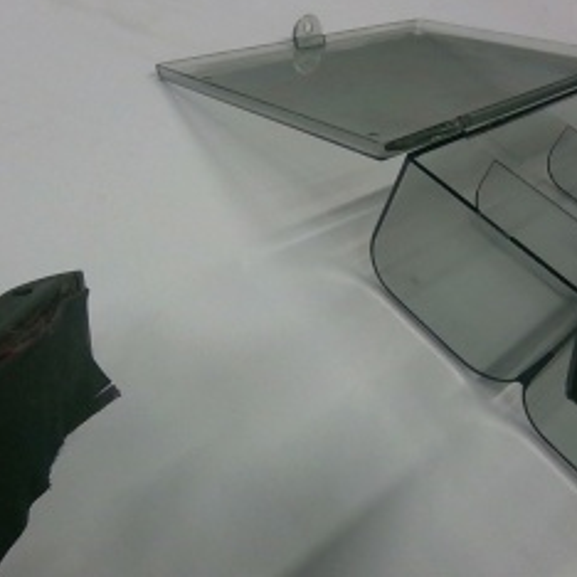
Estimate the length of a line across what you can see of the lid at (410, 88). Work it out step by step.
Physical size ≈ 15.1 cm
Endpoints: (173, 83), (560, 92)
Size in pixels = √((560 − 173)² + (92 − 83)²) = 387 px
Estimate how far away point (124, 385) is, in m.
0.133
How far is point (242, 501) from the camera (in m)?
0.121
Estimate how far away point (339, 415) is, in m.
0.140
